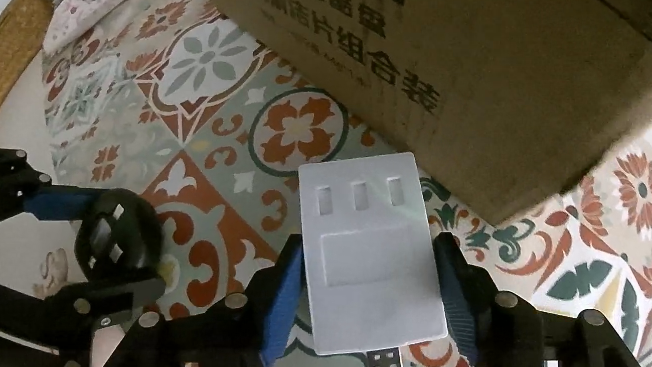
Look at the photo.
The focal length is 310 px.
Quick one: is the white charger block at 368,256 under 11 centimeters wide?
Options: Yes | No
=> Yes
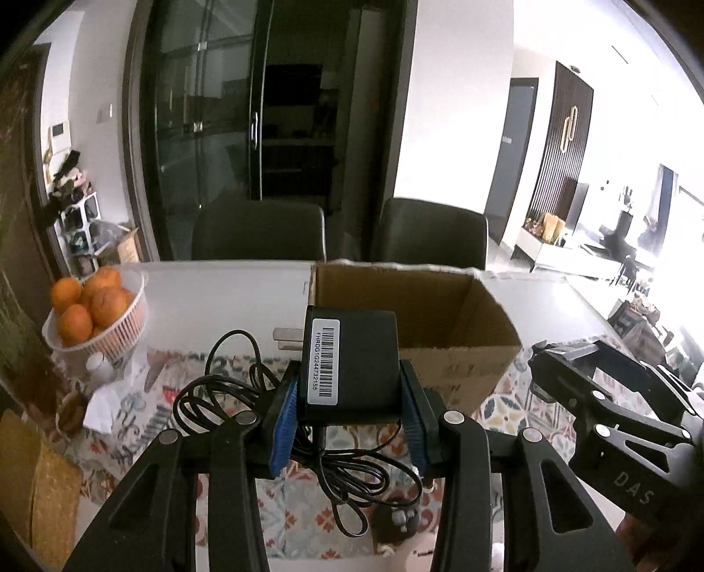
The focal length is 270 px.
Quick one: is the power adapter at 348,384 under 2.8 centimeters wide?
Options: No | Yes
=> No
